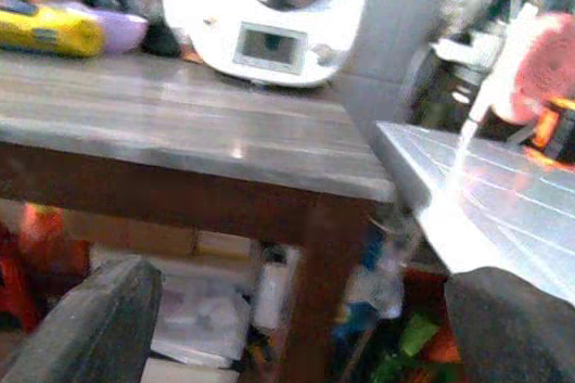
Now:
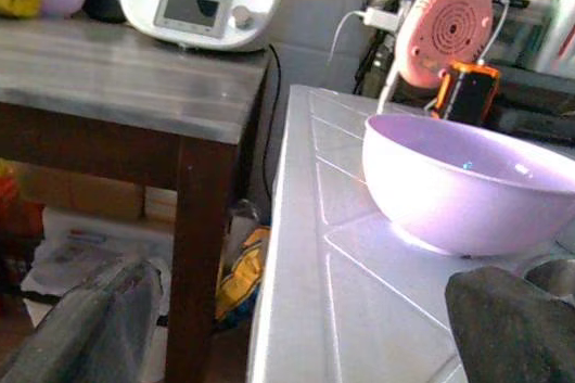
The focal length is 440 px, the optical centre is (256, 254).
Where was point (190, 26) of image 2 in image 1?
[268, 63]
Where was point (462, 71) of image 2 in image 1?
[573, 110]
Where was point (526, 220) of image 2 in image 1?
out of view
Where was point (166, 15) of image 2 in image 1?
[244, 53]
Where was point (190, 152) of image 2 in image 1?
[334, 210]
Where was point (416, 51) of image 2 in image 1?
[520, 89]
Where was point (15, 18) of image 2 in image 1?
[80, 58]
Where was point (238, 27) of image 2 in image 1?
[318, 64]
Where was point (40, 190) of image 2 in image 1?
[89, 228]
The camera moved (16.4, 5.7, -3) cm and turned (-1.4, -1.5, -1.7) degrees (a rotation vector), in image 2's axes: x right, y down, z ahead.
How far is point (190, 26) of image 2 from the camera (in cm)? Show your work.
Match in image 1: (268, 63)
Lens distortion: small
With the camera's turn undone = (268, 63) rotated by (1.4, 1.5, 1.7) degrees = (286, 50)
Disparity in x = 286 − 190 = 96 px
Pixels from centre = 286 − 256 = 30 px
Depth = (focal length × move right − pixels from centre × move ahead) ÷ disparity = (440 × 16.4 − 30 × (-3)) ÷ 96 = (7216 − (-90)) ÷ 96 = 7306 ÷ 96 = 76.1 cm
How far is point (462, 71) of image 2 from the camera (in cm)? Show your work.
Match in image 1: (573, 110)
Lens distortion: small
With the camera's turn undone = (573, 110) rotated by (1.4, 1.5, 1.7) degrees = (598, 105)
Disparity in x = 598 − 462 = 136 px
Pixels from centre = 598 − 256 = 342 px
Depth = (focal length × move right − pixels from centre × move ahead) ÷ disparity = (440 × 16.4 − 342 × (-3)) ÷ 136 = (7216 − (-1026)) ÷ 136 = 8242 ÷ 136 = 60.6 cm
